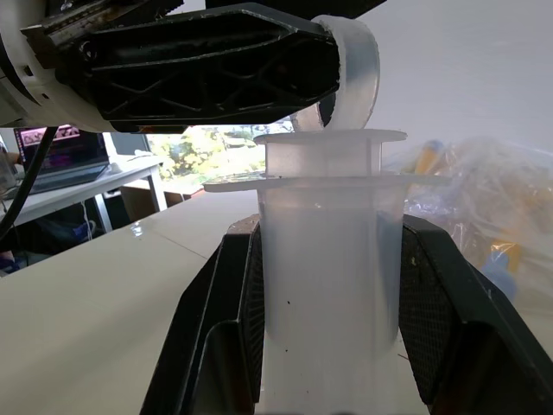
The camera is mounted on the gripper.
<question>How much distance separates the camera from pixel (381,313) in centimeters? Tell me briefly.</question>
<answer>That's 8.1 cm.</answer>
<question>quick check: pixel (352,171) or pixel (80,99) closer to cam? Tell me briefly.</question>
<answer>Pixel (352,171) is closer.</answer>
<question>Check whether pixel (462,240) lies at a greater depth than pixel (409,236). (yes/no)</question>
<answer>yes</answer>
<question>Report the depth value at pixel (305,29). I need it in centimeters. Tell me briefly.</question>
<answer>It's about 7.4 cm away.</answer>
